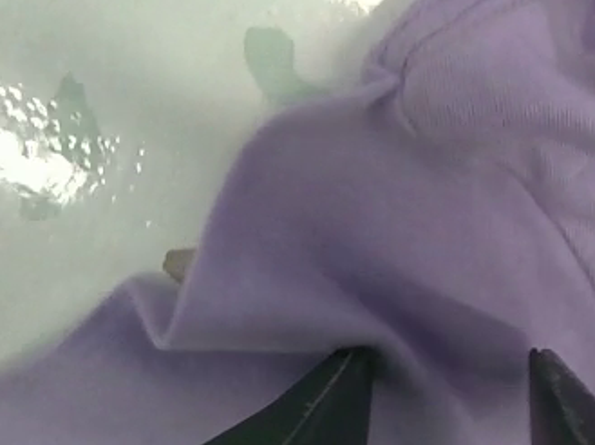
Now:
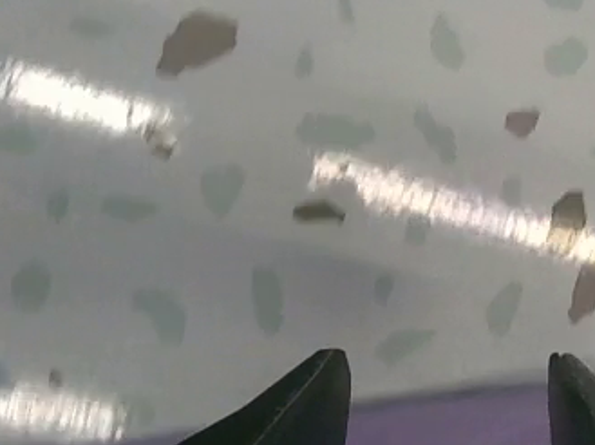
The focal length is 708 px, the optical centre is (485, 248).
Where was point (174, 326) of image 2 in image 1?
out of view
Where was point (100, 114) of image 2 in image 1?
out of view
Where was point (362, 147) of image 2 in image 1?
out of view
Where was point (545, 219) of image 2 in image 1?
out of view
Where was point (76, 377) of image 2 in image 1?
out of view
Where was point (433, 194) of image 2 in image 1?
out of view
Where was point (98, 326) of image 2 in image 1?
out of view
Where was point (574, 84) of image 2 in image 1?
out of view
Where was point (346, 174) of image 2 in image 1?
out of view
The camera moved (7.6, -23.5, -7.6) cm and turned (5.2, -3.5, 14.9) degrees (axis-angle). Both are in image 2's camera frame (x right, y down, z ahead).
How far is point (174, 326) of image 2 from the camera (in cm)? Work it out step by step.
In image 1: out of view, so can't triangulate
Estimated depth ~ 18.9 cm
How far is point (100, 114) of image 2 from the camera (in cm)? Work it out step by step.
In image 1: out of view, so can't triangulate
Estimated depth ~ 17.7 cm
